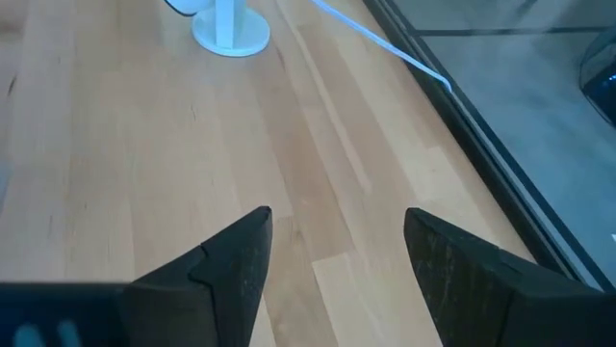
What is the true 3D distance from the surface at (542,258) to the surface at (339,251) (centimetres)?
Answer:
roughly 22.9cm
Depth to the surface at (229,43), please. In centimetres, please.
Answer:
roughly 39.1cm
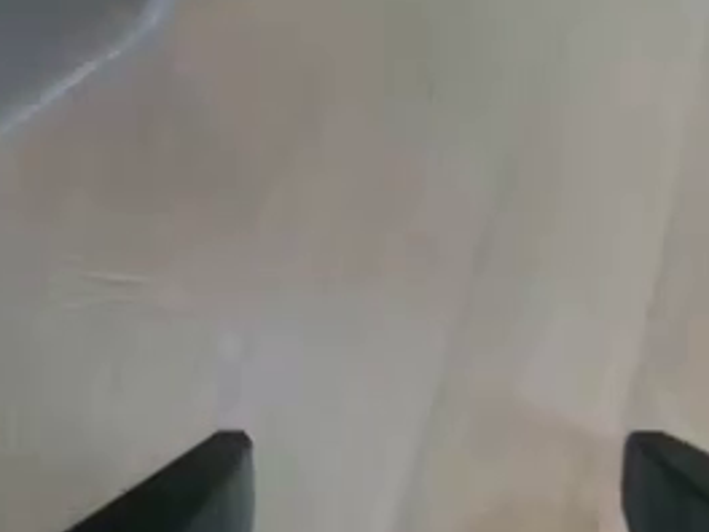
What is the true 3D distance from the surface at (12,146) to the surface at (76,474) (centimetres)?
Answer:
roughly 5.3cm
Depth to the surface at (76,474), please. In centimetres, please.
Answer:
roughly 13.5cm
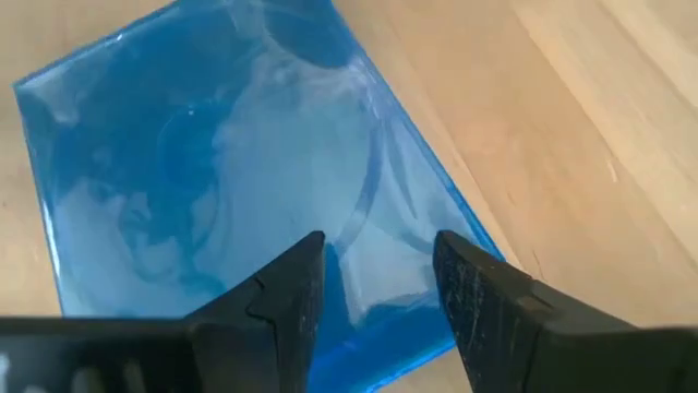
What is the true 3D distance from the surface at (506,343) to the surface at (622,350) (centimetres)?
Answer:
roughly 2.8cm
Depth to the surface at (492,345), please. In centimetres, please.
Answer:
roughly 7.6cm
